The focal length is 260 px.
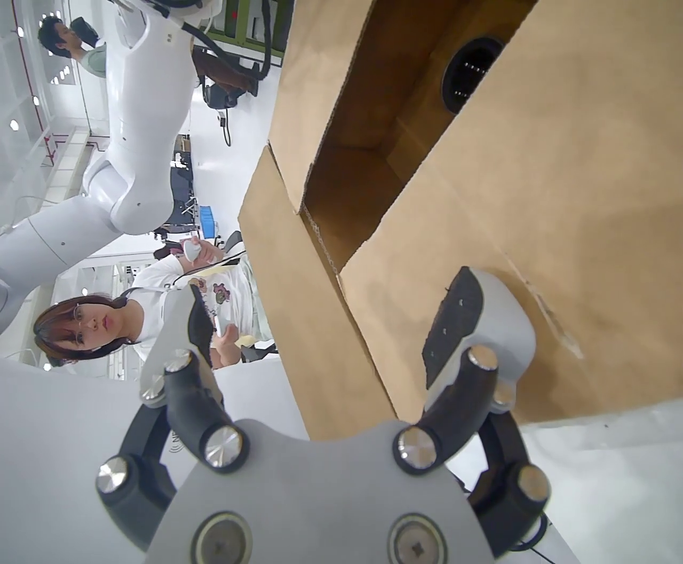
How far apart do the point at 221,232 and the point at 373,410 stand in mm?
4194

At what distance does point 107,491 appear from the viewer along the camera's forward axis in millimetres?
55

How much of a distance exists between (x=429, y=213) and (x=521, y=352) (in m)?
0.073

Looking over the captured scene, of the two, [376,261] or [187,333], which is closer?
[187,333]

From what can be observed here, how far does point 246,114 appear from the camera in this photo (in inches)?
103.45

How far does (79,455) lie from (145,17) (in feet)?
1.379

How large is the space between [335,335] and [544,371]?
14.2 centimetres

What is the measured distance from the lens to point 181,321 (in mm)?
94

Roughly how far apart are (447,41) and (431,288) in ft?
0.919

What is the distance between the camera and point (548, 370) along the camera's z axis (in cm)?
9.0

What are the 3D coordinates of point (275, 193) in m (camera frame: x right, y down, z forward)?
(-0.062, -0.088, 0.283)

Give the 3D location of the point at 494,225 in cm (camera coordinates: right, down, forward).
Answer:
(6.6, -1.9, 9.9)

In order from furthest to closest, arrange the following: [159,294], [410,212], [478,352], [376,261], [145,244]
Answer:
[145,244] > [159,294] > [376,261] > [410,212] > [478,352]

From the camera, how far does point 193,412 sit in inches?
2.51

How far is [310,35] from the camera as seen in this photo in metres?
0.181

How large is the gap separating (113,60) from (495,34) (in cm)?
37.1

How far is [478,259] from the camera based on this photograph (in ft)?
0.348

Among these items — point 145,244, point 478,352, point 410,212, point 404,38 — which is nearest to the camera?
point 478,352

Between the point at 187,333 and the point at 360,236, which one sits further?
the point at 360,236

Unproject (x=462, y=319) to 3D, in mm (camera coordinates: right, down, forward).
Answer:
(45, 16, 84)

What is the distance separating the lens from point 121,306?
86.0 cm

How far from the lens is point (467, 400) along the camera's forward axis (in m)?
0.064

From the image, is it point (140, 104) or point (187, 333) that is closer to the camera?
point (187, 333)
